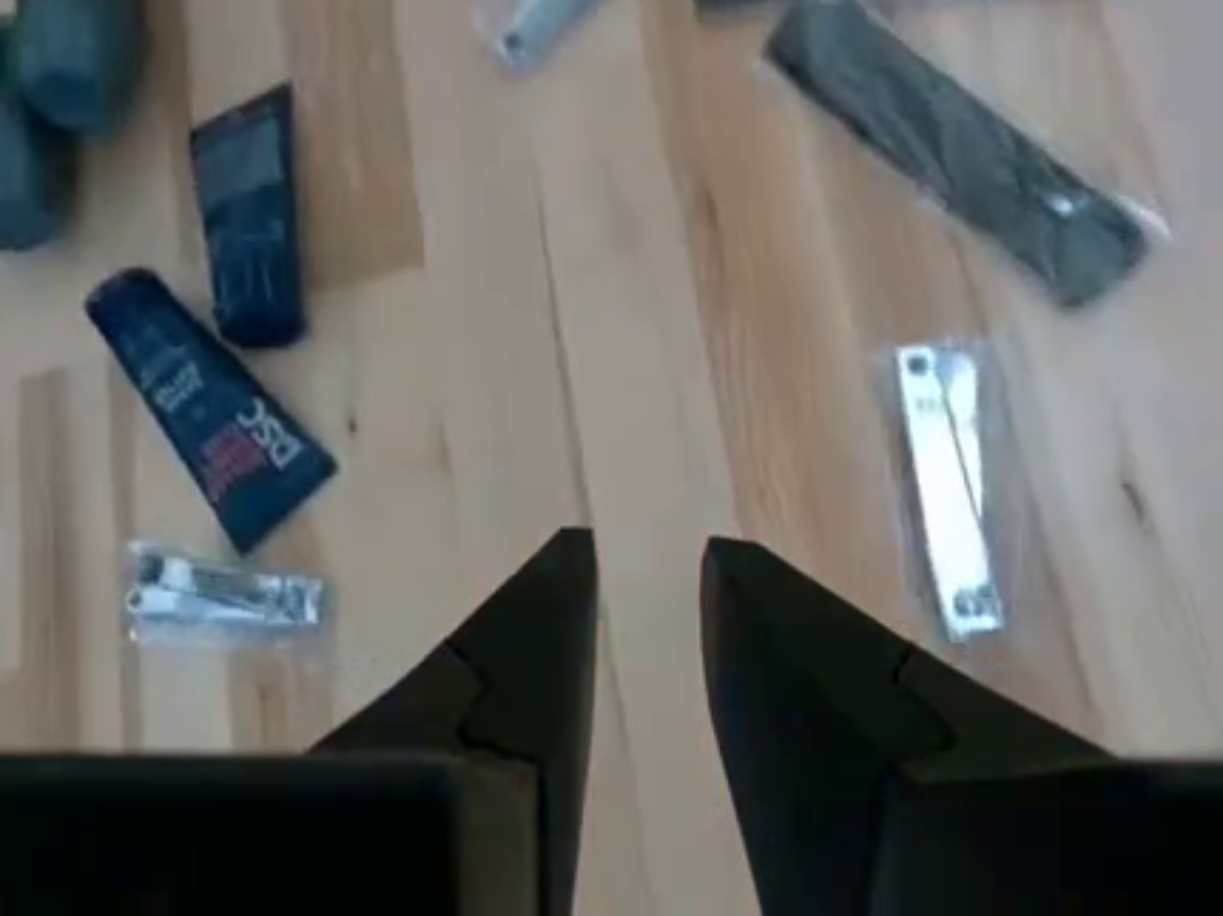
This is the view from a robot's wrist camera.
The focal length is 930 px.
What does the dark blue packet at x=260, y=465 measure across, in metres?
My estimate is 0.034 metres.
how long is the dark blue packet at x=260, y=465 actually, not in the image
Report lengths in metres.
0.102 metres end to end.
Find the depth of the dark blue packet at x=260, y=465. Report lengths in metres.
About 0.311 metres from the camera.
